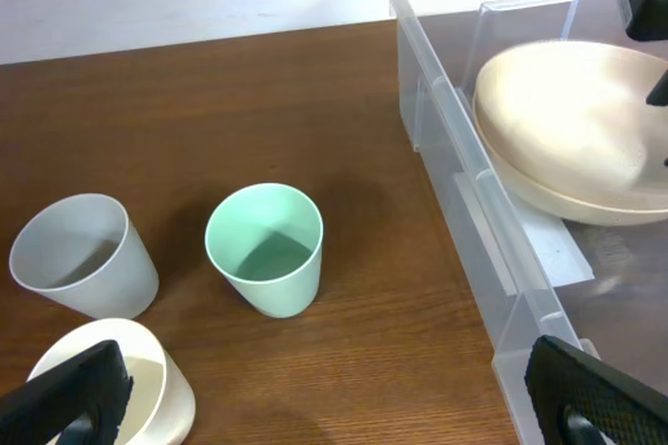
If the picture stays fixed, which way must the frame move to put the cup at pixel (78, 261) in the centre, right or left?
left
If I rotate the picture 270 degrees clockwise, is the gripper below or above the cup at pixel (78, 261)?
above
